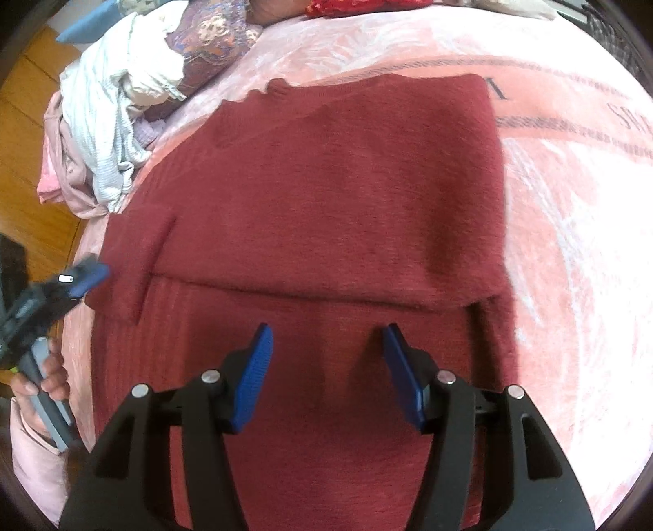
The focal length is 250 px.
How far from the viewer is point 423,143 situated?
0.437 feet

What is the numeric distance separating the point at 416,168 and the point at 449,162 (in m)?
0.022

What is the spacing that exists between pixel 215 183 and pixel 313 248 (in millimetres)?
134

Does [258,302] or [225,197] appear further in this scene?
[225,197]

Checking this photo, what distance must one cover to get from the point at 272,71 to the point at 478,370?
431mm

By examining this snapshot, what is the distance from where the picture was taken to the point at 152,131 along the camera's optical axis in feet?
1.277

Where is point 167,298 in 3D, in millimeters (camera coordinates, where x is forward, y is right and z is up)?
(191, -144, -28)

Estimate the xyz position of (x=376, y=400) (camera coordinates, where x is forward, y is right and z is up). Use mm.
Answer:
(112, 24, -67)

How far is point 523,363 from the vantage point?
3.63 inches

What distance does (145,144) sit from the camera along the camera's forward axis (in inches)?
15.62

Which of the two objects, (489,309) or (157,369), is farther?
(157,369)

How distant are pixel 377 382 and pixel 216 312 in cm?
12.0

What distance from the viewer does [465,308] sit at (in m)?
0.107

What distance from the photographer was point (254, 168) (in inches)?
7.66

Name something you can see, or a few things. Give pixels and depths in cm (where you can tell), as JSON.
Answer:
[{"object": "pink blanket", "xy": [571, 204]}, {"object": "dark red knitted sweater", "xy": [335, 196], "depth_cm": 15.4}]

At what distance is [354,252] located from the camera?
0.455 ft

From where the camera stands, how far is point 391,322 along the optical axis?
0.121 metres
